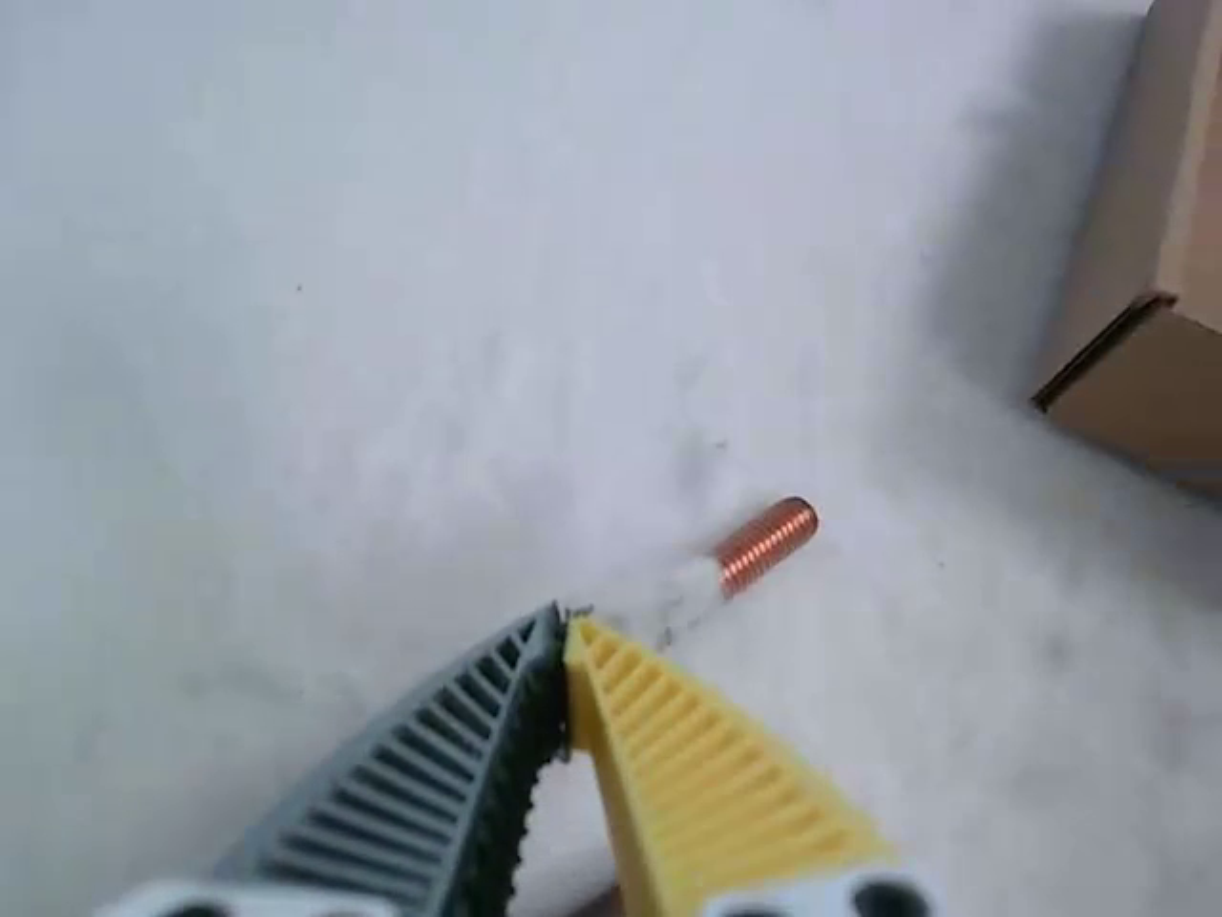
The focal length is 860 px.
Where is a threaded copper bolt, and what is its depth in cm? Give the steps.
Position in the image: (757, 545)
Opposite edges: (721, 574), (810, 506)
Apparent size = sqrt((810 - 721)^2 + (574 - 506)^2) = 112 px
Real size: about 2.2 cm
Depth = focal length * real size / apparent size = 860 * 2.2 / 112 = 16.9 cm
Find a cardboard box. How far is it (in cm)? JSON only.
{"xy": [1131, 381], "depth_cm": 16.4}
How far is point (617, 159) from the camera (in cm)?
20.4
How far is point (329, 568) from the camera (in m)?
0.166
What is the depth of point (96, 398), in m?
0.180
